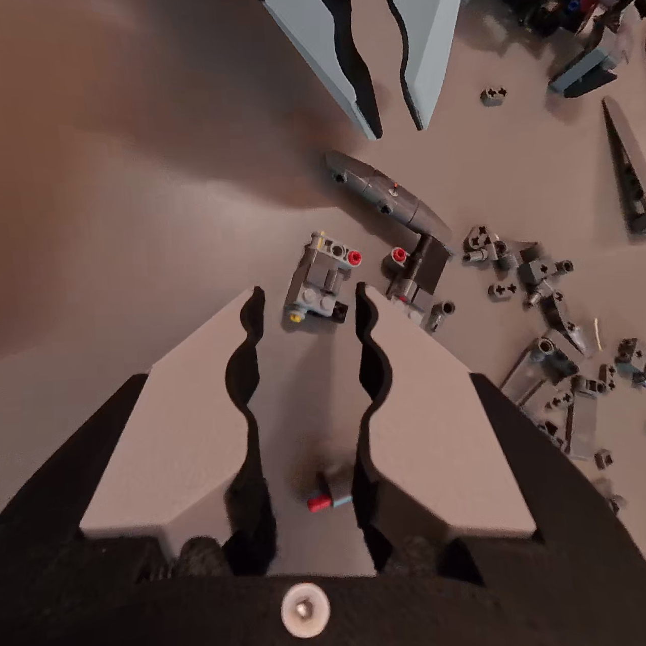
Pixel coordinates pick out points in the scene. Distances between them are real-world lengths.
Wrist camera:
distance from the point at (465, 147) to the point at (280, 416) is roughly 6.5 in
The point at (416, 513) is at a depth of 2.6 in.
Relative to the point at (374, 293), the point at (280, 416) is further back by 1.4 in.
